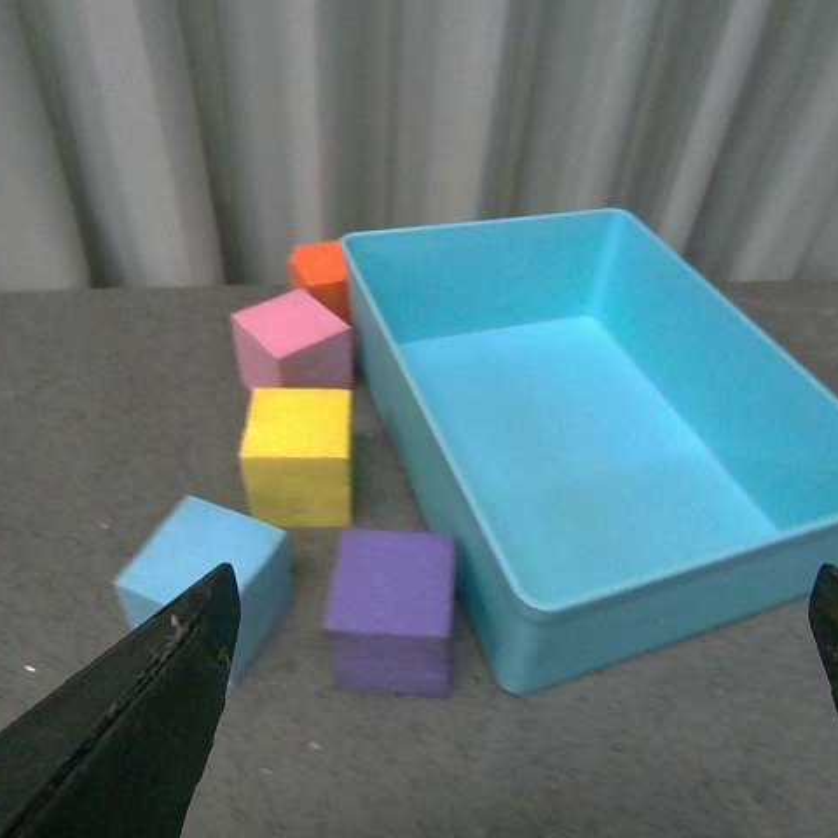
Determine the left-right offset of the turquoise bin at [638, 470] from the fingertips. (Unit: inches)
4.7 inches right
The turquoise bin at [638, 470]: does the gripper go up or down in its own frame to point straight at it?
down
